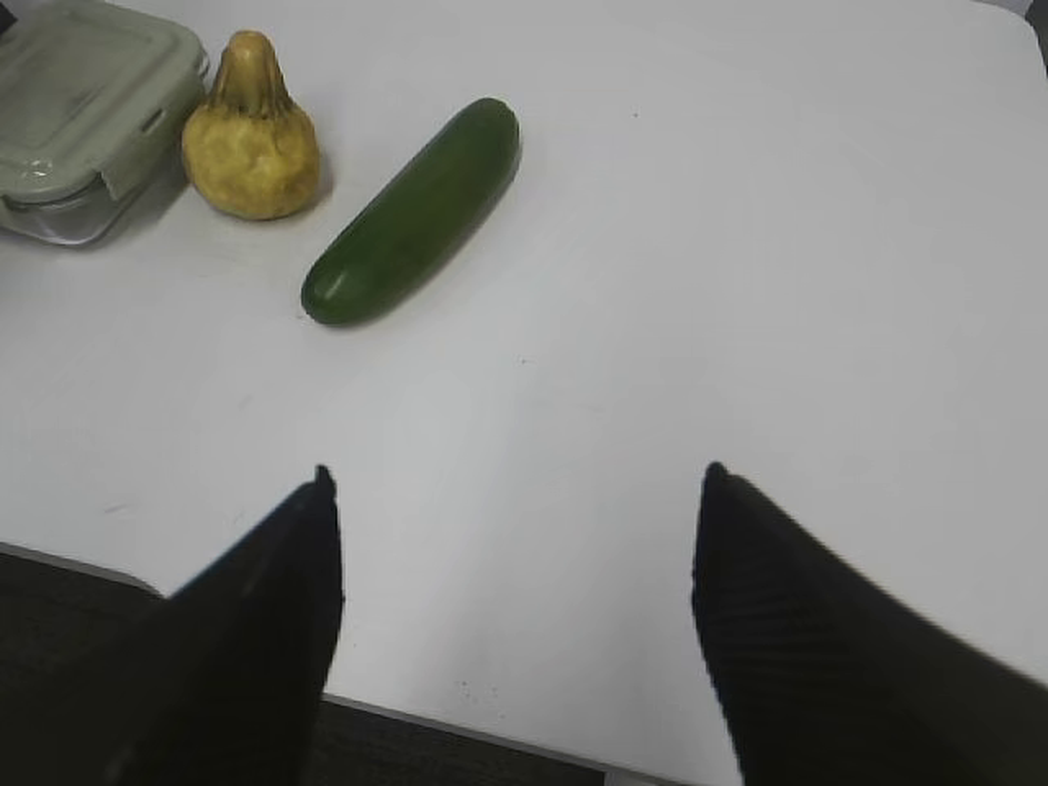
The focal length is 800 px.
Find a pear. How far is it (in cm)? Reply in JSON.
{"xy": [251, 131], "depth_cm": 39.7}
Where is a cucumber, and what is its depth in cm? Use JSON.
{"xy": [411, 208], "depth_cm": 40.7}
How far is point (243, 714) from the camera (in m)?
0.08
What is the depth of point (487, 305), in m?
0.43
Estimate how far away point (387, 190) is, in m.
0.42
